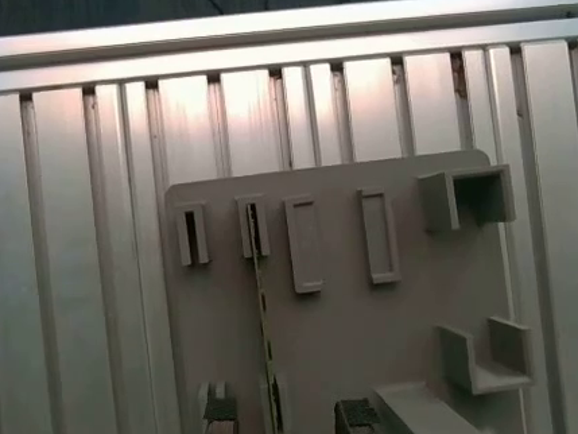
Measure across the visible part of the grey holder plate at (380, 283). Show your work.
Physical size ≈ 20.4 cm
Edges: (175, 360), (503, 321)
Size in pixels = √((503 − 175)² + (360 − 321)²) = 330 px
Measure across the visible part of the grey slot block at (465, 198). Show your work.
Physical size ≈ 5.0 cm
Edges: (422, 204), (511, 192)
Size in pixels = √((511 − 422)² + (204 − 192)²) = 90 px
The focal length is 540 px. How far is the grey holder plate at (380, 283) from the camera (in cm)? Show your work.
Distance from the camera = focal length × physical size ÷ size in pixels = 540 × 20.4 ÷ 330 = 33.4 cm
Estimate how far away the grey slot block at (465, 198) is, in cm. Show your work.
Distance from the camera = focal length × physical size ÷ size in pixels = 540 × 5.0 ÷ 90 = 30.0 cm
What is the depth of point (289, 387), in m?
0.33
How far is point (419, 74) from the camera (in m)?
0.35
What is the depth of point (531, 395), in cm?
34.2
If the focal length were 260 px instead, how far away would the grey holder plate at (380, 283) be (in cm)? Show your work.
Distance from the camera = focal length × physical size ÷ size in pixels = 260 × 20.4 ÷ 330 = 16.1 cm
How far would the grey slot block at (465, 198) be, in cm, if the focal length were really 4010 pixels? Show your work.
Distance from the camera = focal length × physical size ÷ size in pixels = 4010 × 5.0 ÷ 90 = 222.8 cm
